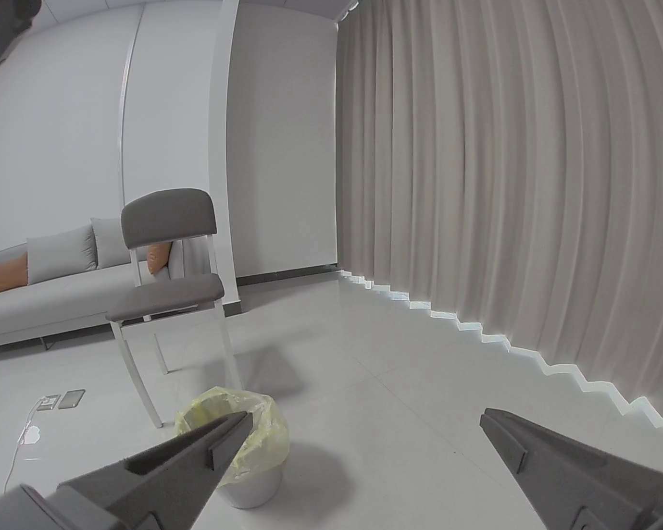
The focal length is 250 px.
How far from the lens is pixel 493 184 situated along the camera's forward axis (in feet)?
3.672

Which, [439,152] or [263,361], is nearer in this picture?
[263,361]

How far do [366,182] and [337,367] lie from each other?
5.203 ft

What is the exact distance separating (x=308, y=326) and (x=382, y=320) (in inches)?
18.07

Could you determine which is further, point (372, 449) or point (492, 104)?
point (492, 104)

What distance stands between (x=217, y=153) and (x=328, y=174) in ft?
4.283

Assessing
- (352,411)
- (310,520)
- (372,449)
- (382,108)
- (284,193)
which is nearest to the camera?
(310,520)

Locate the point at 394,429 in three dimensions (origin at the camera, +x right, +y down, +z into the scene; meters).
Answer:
(0.190, 0.519, 0.671)

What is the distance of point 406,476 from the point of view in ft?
1.637

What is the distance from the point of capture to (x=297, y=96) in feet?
7.505

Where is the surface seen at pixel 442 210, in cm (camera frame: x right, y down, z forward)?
(65.1, -33.6, 139.3)

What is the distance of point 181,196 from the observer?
0.957m

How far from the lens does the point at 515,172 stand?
0.960 m

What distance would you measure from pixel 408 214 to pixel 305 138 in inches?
54.69

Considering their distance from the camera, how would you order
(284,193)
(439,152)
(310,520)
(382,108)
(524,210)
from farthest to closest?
(284,193)
(382,108)
(439,152)
(524,210)
(310,520)

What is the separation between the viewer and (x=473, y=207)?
1180mm

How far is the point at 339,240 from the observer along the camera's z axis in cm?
266.0

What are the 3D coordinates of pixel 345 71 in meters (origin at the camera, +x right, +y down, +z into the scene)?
(0.095, -1.972, 2.220)

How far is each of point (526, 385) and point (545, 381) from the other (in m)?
0.111

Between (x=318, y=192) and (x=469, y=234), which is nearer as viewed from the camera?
(x=469, y=234)

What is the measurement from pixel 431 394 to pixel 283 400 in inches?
22.02

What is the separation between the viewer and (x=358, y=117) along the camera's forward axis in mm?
2095

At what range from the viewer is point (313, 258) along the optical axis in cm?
266.0
